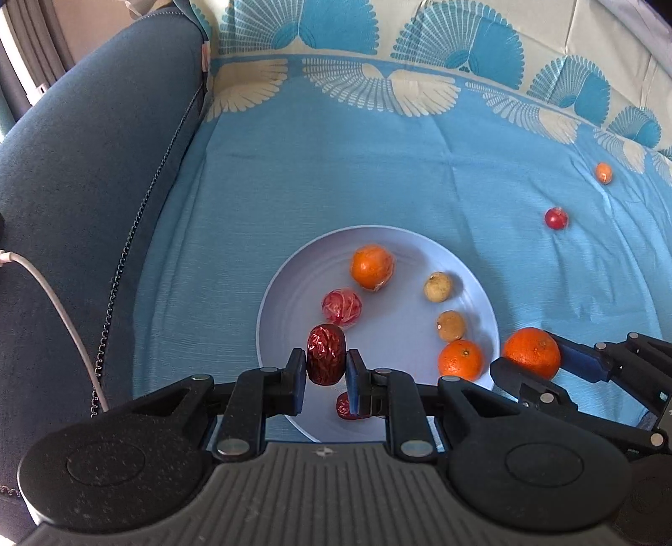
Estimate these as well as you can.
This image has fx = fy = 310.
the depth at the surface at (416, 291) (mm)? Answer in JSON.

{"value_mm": 275}

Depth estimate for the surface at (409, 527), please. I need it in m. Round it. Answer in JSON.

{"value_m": 0.04}

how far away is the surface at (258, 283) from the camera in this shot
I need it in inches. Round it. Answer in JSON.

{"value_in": 11}

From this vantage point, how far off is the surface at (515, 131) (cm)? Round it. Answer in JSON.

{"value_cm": 42}

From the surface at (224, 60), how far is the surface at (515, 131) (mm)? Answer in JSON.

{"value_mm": 505}

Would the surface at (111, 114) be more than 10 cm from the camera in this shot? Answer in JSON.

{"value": true}

